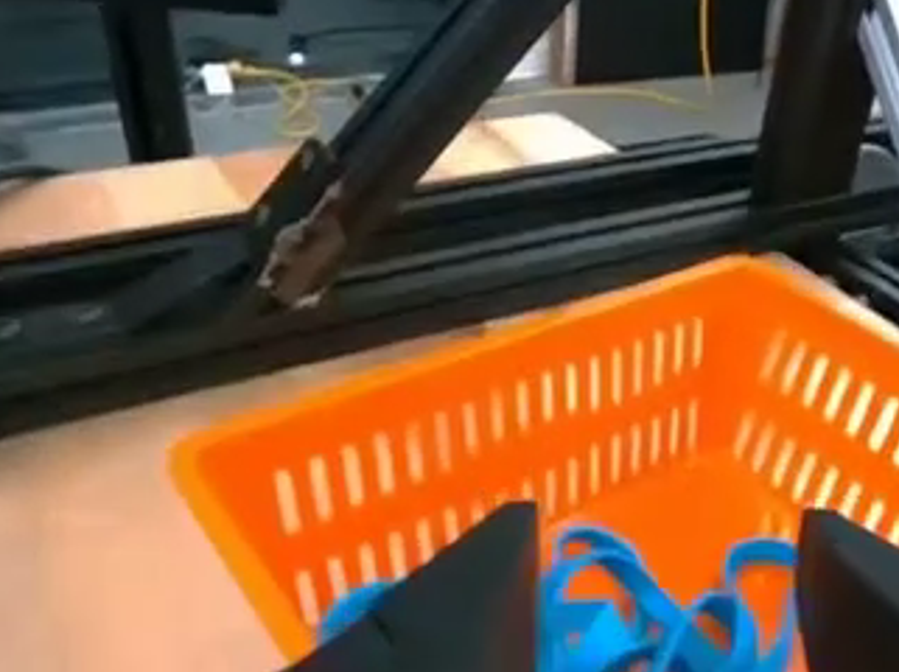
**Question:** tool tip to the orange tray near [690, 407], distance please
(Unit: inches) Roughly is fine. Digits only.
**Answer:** 5

